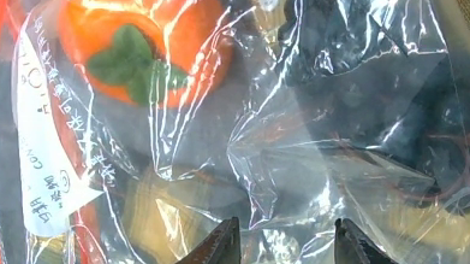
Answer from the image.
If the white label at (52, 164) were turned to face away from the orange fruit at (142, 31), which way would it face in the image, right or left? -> Left.
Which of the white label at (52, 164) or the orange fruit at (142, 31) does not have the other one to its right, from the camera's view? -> The orange fruit.
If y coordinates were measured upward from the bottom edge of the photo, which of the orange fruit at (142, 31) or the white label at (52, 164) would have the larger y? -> The orange fruit.
